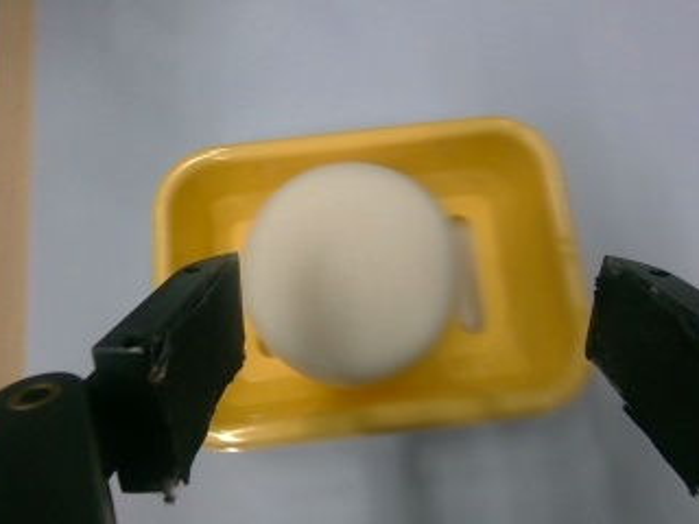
farther one between the soap at pixel column 348, row 271 and the dish at pixel column 516, row 173 = The dish
measured distance point column 400, row 212 to the dish at pixel column 516, row 173 = 50 mm
depth of point column 440, row 138 = 152 mm
point-to-point distance point column 243, row 167–the soap at pixel column 348, row 271 = 54 mm
